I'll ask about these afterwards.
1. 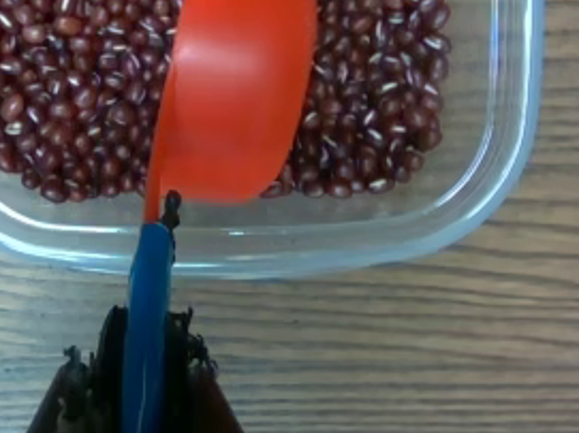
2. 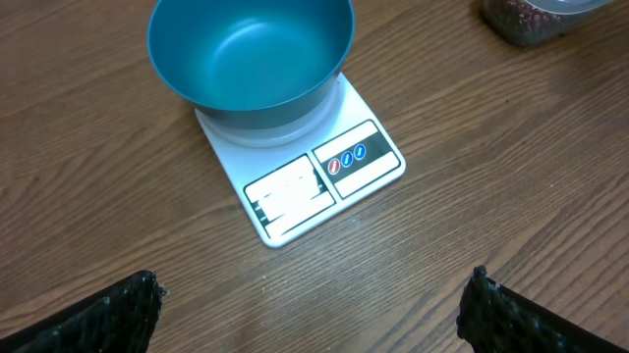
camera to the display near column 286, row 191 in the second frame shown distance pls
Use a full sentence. The camera is separated from the display near column 286, row 191 in the second frame shown by 29.0 cm.
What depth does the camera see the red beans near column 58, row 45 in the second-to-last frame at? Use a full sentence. The distance between the lens and the red beans near column 58, row 45 in the second-to-last frame is 18.9 cm.
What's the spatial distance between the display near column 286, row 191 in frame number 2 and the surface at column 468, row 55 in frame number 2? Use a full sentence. The actual distance between the display near column 286, row 191 in frame number 2 and the surface at column 468, row 55 in frame number 2 is close to 26.5 cm.
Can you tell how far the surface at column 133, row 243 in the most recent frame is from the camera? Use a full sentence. The distance between the lens and the surface at column 133, row 243 in the most recent frame is 29.6 cm.
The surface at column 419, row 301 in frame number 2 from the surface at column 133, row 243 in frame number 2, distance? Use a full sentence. Measured point to point, the surface at column 419, row 301 in frame number 2 and the surface at column 133, row 243 in frame number 2 are 26.4 cm apart.
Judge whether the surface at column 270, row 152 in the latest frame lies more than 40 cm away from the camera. no
